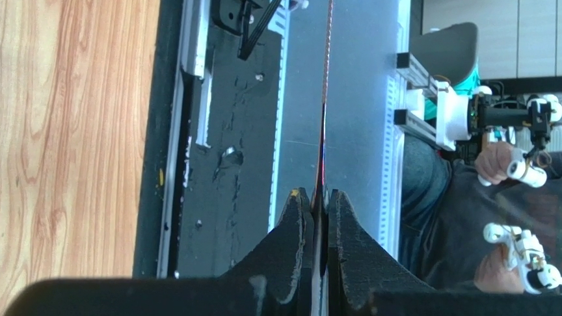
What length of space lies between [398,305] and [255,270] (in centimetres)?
5.3

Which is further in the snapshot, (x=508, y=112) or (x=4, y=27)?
(x=508, y=112)

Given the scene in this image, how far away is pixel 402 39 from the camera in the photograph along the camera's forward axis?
81.2 cm

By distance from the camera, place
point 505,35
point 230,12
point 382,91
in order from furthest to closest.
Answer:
point 505,35
point 382,91
point 230,12

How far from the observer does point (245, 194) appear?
403mm

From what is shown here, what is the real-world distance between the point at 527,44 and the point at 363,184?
12.522ft

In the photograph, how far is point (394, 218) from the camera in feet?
2.635

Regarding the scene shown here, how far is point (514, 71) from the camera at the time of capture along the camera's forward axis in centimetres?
366.5

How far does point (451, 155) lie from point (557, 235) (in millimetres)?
323

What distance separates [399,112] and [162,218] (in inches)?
21.62

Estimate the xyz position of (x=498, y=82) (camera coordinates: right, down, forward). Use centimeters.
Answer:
(202.9, -70.7, 372.7)

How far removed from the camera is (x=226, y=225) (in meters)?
0.383

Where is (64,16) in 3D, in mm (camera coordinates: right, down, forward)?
(-127, -83, 258)

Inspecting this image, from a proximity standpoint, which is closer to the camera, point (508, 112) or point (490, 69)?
point (508, 112)

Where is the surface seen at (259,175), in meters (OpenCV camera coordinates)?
(-0.020, 0.017, 0.419)

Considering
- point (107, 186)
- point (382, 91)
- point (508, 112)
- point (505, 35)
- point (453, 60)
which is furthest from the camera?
point (505, 35)

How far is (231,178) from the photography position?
0.387m

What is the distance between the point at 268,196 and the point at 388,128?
396mm

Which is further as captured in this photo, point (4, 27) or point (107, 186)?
point (107, 186)

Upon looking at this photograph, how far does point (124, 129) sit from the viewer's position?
29.7 centimetres

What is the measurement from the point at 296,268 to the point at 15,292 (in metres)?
0.223

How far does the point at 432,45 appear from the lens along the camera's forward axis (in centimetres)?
203.7

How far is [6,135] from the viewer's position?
0.236 m
